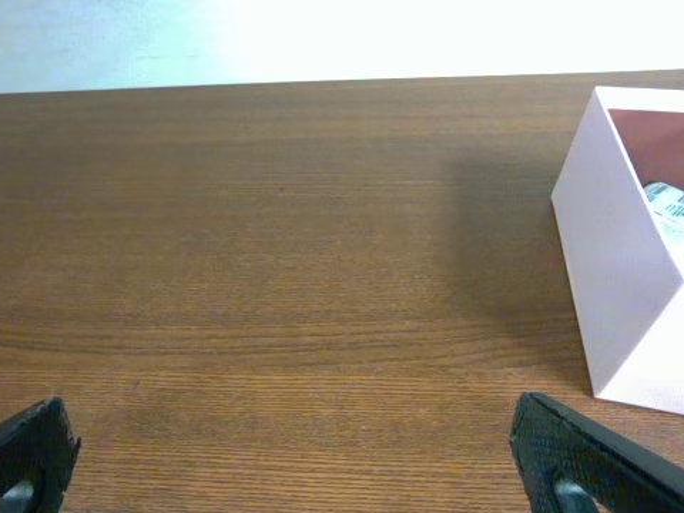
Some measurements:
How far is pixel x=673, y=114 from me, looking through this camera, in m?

0.332 m

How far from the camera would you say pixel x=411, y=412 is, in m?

0.253 m

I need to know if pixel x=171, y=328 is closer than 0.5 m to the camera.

yes

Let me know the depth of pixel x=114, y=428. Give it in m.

0.240 m

